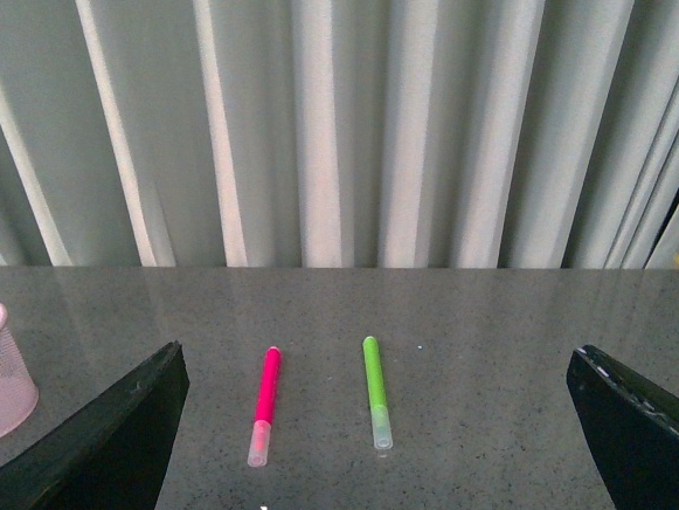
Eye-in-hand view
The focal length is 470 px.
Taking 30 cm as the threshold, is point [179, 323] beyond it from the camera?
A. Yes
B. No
A
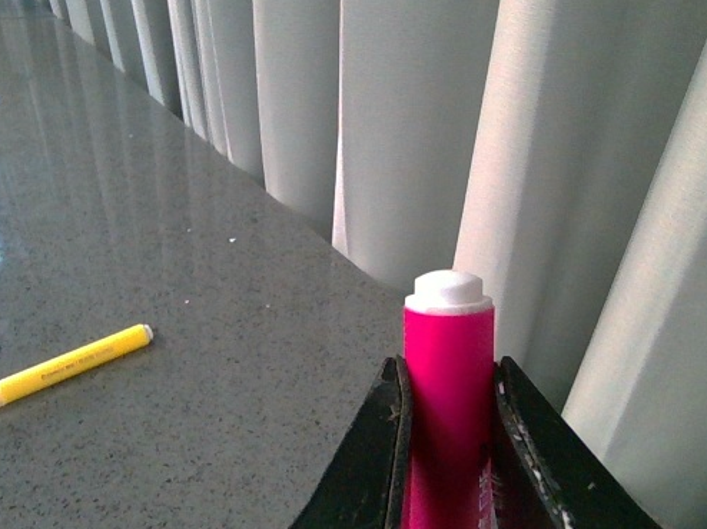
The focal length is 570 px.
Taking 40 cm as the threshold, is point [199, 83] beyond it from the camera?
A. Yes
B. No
A
